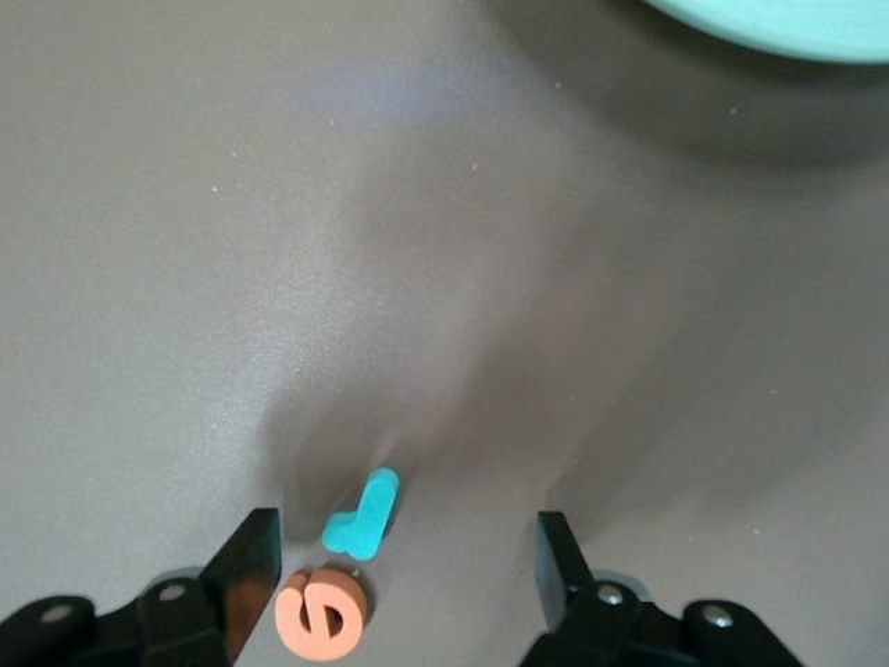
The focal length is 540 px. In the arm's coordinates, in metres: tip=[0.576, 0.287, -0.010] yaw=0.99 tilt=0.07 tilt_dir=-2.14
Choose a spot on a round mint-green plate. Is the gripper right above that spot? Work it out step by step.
Round mint-green plate: pixel (835, 31)
Going straight down, the gripper lands at: (412, 531)
Gap right in the picture: about 0.094 m
Gap up in the picture: about 0.128 m
Picture right, in the arm's axes = (cos(yaw), sin(yaw)) = (cos(0.99), sin(0.99)) = (0.549, 0.836)
Picture up, in the arm's axes = (-sin(yaw), cos(yaw)) = (-0.836, 0.549)
Move = gap right * picture right + gap up * picture up = 0.094 * (0.549, 0.836) + 0.128 * (-0.836, 0.549) = (-0.055, 0.149) m
Goal = tip + move = (0.576, 0.287) + (-0.055, 0.149) = (0.521, 0.436) m
Distance to move = sqrt((-0.055)^2 + 0.149^2) = 0.159 m
Lined up (within 0.02 m)? 0.159 >= 0.02, so no
